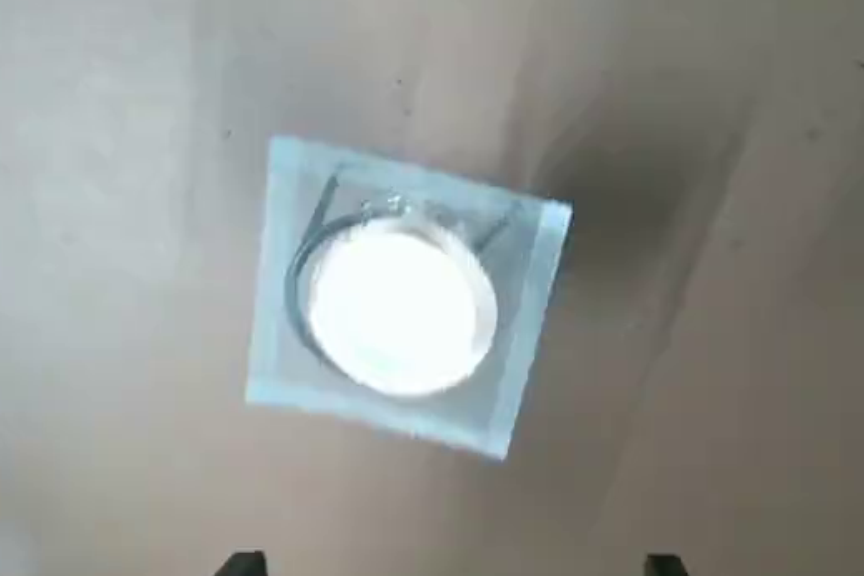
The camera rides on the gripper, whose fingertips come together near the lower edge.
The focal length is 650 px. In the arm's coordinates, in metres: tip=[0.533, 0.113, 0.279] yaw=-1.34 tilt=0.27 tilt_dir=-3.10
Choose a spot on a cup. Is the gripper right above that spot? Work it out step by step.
Cup: pixel (397, 303)
Where the gripper would land: (494, 336)
Error right in the picture ~ -0.044 m
Error up in the picture ~ 0.014 m
Picture right, in the arm's axes = (cos(yaw), sin(yaw)) = (cos(-1.34), sin(-1.34)) = (0.229, -0.973)
Picture up, in the arm's axes = (-sin(yaw), cos(yaw)) = (0.973, 0.229)
Move = error right * picture right + error up * picture up = -0.044 * (0.229, -0.973) + 0.014 * (0.973, 0.229) = (0.004, 0.046) m
New position = tip + move = (0.533, 0.113) + (0.004, 0.046) = (0.537, 0.159) m
Distance to move = sqrt(0.004**2 + 0.046**2) = 0.046 m
Lined up (within 0.02 m)? 0.046 >= 0.02, so no
